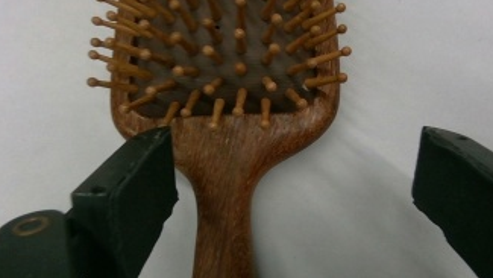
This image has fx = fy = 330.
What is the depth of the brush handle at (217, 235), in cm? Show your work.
Physical size ~ 1.7 cm
Endpoints: (197, 235), (251, 235)
Apparent size = 251 - 197 = 54 px
Distance = focal length * physical size / apparent size = 330 * 1.7 / 54 = 10.4 cm
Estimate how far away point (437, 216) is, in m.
0.083
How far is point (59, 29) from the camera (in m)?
0.143
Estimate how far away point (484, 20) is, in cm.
13.7
